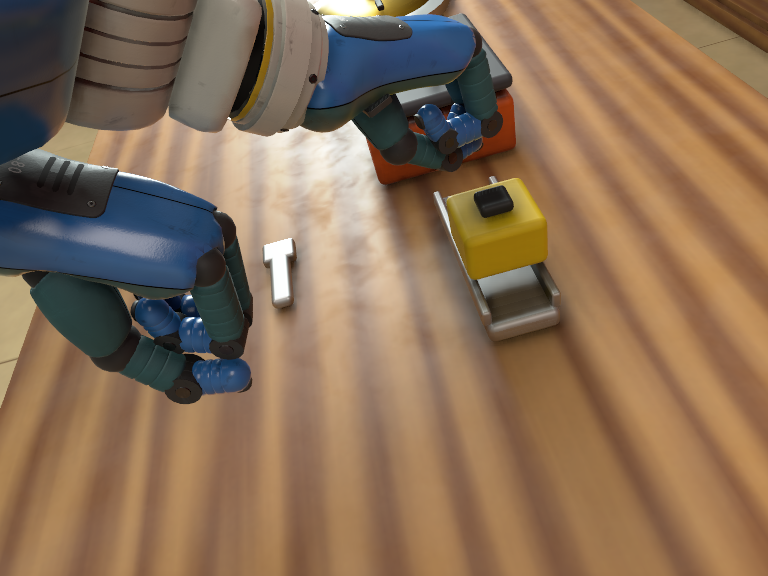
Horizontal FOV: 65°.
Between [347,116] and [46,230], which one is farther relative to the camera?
[347,116]

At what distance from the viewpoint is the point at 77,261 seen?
0.727ft

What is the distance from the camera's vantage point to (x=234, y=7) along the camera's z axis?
0.742 ft

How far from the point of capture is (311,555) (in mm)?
301

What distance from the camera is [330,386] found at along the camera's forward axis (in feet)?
1.220

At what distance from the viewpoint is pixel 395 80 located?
0.290 meters

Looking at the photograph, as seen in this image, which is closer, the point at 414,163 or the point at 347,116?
the point at 347,116

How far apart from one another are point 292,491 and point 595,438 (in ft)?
0.540

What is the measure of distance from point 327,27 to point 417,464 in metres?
0.225

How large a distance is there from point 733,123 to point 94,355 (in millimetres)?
477

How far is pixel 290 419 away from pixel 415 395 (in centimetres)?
7.7

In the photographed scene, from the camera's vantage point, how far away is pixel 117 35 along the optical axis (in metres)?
0.209

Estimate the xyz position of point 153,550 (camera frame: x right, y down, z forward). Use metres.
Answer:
(-0.123, 0.141, 0.320)

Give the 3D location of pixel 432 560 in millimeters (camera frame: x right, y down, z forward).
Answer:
(23, 131, 287)

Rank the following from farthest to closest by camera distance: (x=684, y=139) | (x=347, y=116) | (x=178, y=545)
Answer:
1. (x=684, y=139)
2. (x=178, y=545)
3. (x=347, y=116)

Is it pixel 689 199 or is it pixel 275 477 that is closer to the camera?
pixel 275 477

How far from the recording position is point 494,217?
0.350m

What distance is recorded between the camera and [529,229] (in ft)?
1.121

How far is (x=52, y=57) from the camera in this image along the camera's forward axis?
0.570 feet

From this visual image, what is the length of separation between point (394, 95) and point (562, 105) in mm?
267

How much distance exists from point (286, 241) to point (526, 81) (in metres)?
0.291

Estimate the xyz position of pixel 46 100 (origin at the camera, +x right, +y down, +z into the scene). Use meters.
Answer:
(-0.102, -0.057, 0.182)

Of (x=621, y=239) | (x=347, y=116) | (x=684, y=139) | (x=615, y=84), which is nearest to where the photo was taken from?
(x=347, y=116)
